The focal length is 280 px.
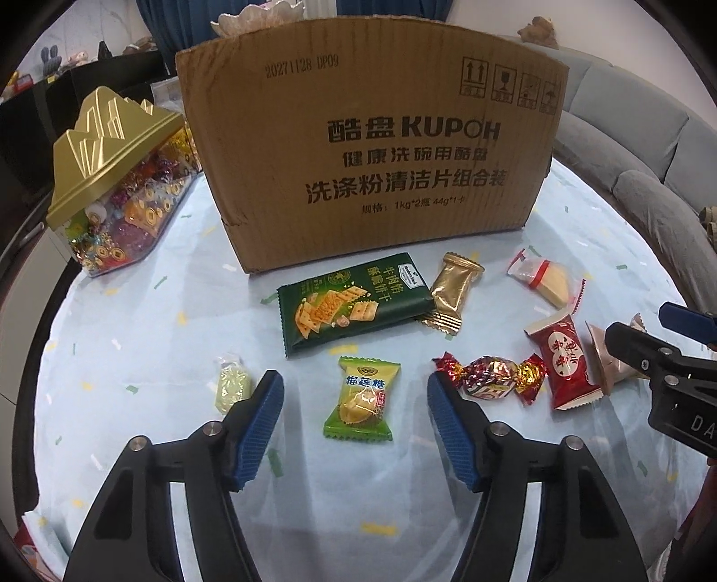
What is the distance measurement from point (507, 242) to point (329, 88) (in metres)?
0.173

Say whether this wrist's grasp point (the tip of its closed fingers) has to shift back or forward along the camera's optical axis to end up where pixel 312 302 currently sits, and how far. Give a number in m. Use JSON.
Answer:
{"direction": "forward", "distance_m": 0.022}

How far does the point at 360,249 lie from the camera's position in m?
0.184

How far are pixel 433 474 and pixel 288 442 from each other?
6.9 cm

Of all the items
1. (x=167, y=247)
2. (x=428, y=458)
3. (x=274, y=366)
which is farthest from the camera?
(x=167, y=247)

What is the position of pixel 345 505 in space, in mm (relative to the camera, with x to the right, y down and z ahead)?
(-4, 89, 98)

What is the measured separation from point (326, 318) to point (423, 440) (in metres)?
0.078

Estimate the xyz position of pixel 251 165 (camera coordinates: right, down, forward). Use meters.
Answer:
(-0.052, -0.069, 0.118)

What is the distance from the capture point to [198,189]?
0.283 metres

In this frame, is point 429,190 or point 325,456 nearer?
point 325,456

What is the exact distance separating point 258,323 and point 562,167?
1.521ft

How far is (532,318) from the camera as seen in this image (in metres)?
0.150

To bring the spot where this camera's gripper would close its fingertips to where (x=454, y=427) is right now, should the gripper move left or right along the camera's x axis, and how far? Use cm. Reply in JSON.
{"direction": "right", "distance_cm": 3.5}

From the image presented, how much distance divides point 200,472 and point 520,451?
9.0 cm

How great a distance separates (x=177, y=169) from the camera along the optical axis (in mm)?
261

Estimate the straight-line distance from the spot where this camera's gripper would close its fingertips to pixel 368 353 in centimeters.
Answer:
1.8

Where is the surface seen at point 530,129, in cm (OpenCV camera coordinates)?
(11.2, -11.2, 12.4)

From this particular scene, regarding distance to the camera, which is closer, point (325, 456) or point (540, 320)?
point (325, 456)

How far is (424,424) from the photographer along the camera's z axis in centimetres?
11.9

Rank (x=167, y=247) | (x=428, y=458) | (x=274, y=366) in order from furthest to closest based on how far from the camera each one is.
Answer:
1. (x=167, y=247)
2. (x=274, y=366)
3. (x=428, y=458)

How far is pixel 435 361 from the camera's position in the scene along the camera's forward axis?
0.136m

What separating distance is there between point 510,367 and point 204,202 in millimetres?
315

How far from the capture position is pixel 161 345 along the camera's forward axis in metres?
0.151

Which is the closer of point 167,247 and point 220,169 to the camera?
point 220,169

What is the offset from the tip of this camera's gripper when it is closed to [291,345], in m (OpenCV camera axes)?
(-0.033, -0.013, 0.011)

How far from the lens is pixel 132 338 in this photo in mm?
155

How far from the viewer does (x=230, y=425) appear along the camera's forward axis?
7.7cm
